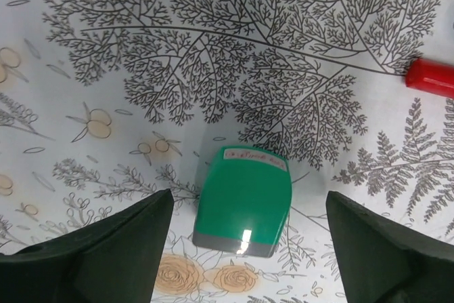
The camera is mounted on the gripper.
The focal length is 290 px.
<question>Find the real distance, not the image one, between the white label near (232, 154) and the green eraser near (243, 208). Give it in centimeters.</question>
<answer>roughly 2.6 centimeters</answer>
